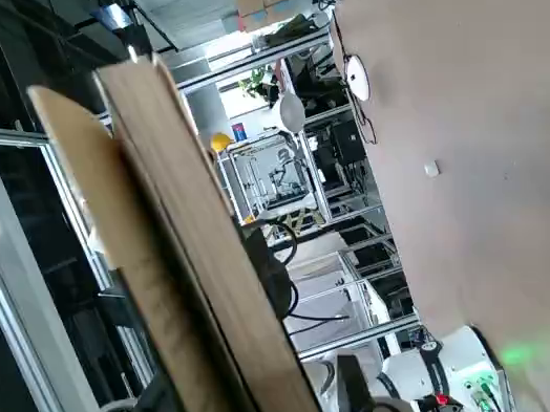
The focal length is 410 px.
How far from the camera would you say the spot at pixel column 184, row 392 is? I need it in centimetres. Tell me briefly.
The spot at pixel column 184, row 392 lies at roughly 10.7 cm from the camera.
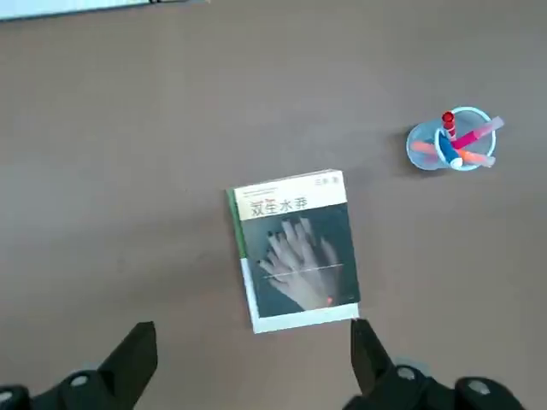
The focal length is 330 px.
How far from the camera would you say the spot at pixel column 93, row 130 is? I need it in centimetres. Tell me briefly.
The spot at pixel column 93, row 130 lies at roughly 53.9 cm from the camera.
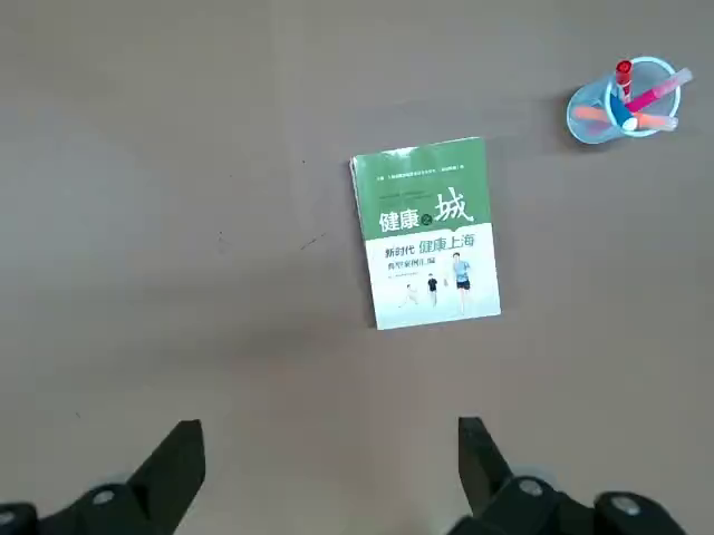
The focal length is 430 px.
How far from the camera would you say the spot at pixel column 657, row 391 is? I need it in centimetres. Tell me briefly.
The spot at pixel column 657, row 391 lies at roughly 66.5 cm from the camera.
